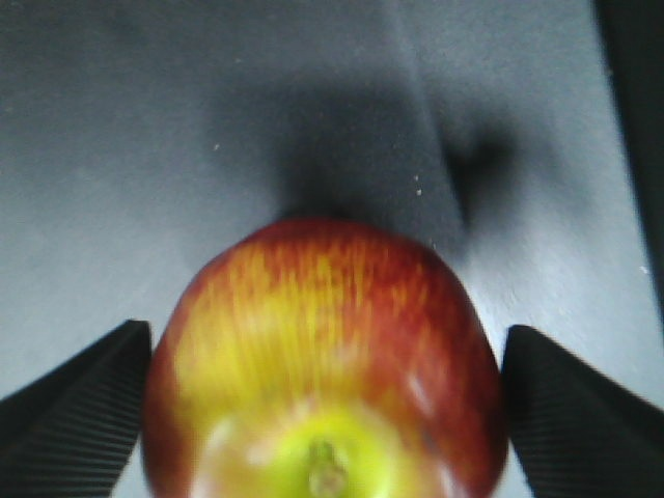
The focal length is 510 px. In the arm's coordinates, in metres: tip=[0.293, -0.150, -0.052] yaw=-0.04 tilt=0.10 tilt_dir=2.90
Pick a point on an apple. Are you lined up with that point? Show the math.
Apple: pixel (324, 367)
Where the gripper would land: (339, 361)
Offset right in the picture ≈ -0.001 m
Offset up in the picture ≈ 0.018 m
Picture right, in the arm's axes = (cos(yaw), sin(yaw)) = (cos(-0.04), sin(-0.04)) = (0.999, -0.040)
Picture up, in the arm's axes = (-sin(yaw), cos(yaw)) = (0.040, 0.999)
Move = offset right · picture right + offset up · picture up = -0.001 · (0.999, -0.040) + 0.018 · (0.040, 0.999) = (0.000, 0.018) m
New position = tip + move = (0.293, -0.150) + (0.000, 0.018) = (0.293, -0.132) m
Length of the move = √(0.000² + 0.018²) = 0.018 m
Lined up (within 0.02 m)? 0.018 < 0.02, so yes
